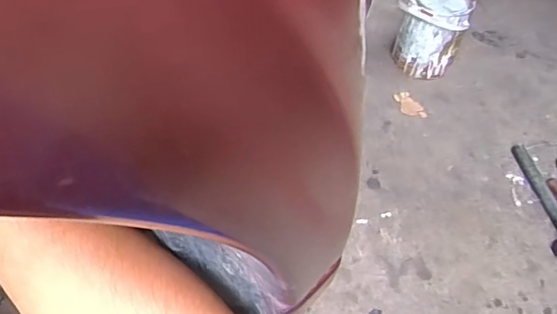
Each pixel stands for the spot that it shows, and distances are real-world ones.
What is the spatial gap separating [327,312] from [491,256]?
1.152 feet

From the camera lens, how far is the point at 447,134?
4.195 feet

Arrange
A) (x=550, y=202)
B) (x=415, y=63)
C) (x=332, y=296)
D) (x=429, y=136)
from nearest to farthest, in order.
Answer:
(x=332, y=296)
(x=550, y=202)
(x=429, y=136)
(x=415, y=63)

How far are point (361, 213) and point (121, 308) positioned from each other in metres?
0.873

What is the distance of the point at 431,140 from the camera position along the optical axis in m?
1.252

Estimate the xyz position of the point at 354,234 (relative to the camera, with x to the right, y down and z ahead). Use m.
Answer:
(0.158, 0.164, 1.118)

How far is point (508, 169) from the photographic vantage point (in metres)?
1.229

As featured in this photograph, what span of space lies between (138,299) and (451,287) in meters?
0.847

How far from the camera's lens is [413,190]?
118.2 cm

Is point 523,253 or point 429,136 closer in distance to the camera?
point 523,253

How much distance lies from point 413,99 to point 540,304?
55.9 centimetres

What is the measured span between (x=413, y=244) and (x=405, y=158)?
0.224 metres

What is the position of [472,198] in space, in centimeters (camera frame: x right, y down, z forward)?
(41.4, 9.0, 116.8)

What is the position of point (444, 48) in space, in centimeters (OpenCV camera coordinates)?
(40.9, -26.8, 135.9)

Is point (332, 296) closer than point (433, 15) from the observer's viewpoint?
Yes

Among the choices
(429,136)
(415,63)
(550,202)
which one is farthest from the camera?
(415,63)

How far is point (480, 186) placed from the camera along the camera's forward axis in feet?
3.893

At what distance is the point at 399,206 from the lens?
1.160 metres

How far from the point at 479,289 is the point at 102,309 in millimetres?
887

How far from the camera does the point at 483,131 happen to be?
1283mm

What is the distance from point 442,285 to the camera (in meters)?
1.029

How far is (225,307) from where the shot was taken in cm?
32.5

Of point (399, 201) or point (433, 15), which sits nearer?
point (399, 201)
